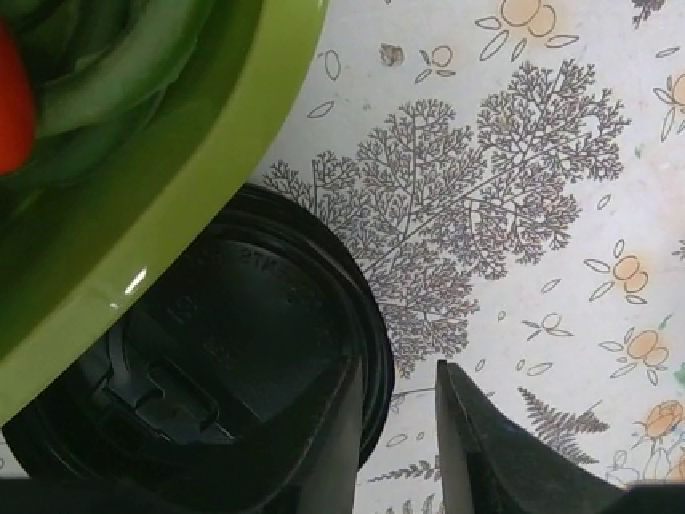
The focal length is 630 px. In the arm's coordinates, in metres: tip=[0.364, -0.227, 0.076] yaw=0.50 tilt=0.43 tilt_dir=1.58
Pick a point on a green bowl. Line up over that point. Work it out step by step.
Green bowl: pixel (72, 263)
Going straight down, the gripper lands at: (386, 341)
Gap right in the picture ≈ -0.059 m
Gap up in the picture ≈ 0.042 m
Picture right, in the arm's axes = (cos(yaw), sin(yaw)) = (cos(0.50), sin(0.50)) = (0.878, 0.479)
Picture up, in the arm's axes = (-sin(yaw), cos(yaw)) = (-0.479, 0.878)
Move = gap right × picture right + gap up × picture up = -0.059 × (0.878, 0.479) + 0.042 × (-0.479, 0.878) = (-0.072, 0.009) m
New position = tip + move = (0.364, -0.227) + (-0.072, 0.009) = (0.292, -0.218) m
Distance to move = √((-0.072)² + 0.009²) = 0.073 m
Lined up already (within 0.02 m)? 0.073 ≥ 0.02, so no
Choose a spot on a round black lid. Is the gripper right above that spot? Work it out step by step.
Round black lid: pixel (264, 300)
Going straight down, the gripper lands at: (386, 341)
Gap right in the picture ≈ -0.030 m
Gap up in the picture ≈ 0.012 m
Picture right, in the arm's axes = (cos(yaw), sin(yaw)) = (cos(0.50), sin(0.50)) = (0.878, 0.479)
Picture up, in the arm's axes = (-sin(yaw), cos(yaw)) = (-0.479, 0.878)
Move = gap right × picture right + gap up × picture up = -0.030 × (0.878, 0.479) + 0.012 × (-0.479, 0.878) = (-0.032, -0.004) m
New position = tip + move = (0.364, -0.227) + (-0.032, -0.004) = (0.332, -0.231) m
Distance to move = √((-0.032)² + (-0.004)²) = 0.032 m
Lined up (within 0.02 m)? 0.032 ≥ 0.02, so no
